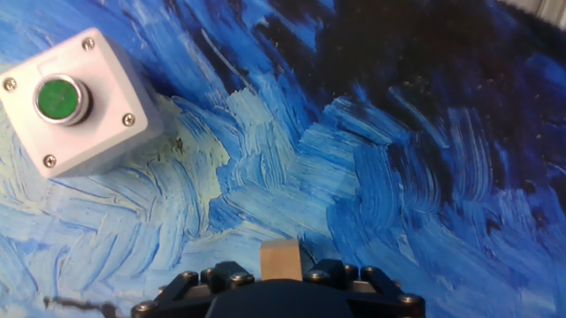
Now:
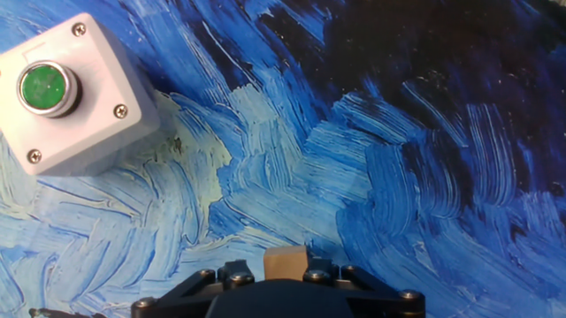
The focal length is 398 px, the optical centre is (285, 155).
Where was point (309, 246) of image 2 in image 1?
[301, 240]
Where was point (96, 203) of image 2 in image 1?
[104, 199]
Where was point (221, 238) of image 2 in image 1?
[220, 231]
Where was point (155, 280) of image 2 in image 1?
[160, 270]
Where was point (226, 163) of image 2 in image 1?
[225, 163]
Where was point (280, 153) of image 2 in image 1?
[275, 153]
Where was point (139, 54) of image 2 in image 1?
[142, 60]
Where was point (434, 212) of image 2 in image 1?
[416, 207]
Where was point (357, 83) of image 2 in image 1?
[347, 88]
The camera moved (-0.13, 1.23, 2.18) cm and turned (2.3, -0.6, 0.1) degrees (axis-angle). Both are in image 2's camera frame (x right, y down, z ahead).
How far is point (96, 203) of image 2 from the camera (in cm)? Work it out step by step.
Match in image 1: (104, 199)
Lens distortion: small
Corrected for the turn = (104, 199) rotated by (-2.3, 0.6, -0.1) degrees = (108, 215)
Disparity in x = 108 - 96 = 12 px
Pixels from centre = 108 - 285 = -177 px
Depth = (focal length × move right - pixels from centre × move ahead) / disparity = (398 × (-0.13) - (-177) × 2.18) / 12 = (-51.74 - (-385.86)) / 12 = 334.12 / 12 = 27.8 cm
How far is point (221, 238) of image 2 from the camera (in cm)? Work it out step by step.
Match in image 1: (220, 231)
Lens distortion: small
Corrected for the turn = (220, 231) rotated by (-2.3, 0.6, -0.1) degrees = (224, 248)
Disparity in y = 248 - 238 = 10 px
Pixels from centre = 248 - 155 = 93 px
Depth = (focal length × move down - pixels from centre × move ahead) / disparity = (398 × 1.23 - 93 × 2.18) / 10 = (489.54 - 202.74) / 10 = 286.8 / 10 = 28.7 cm
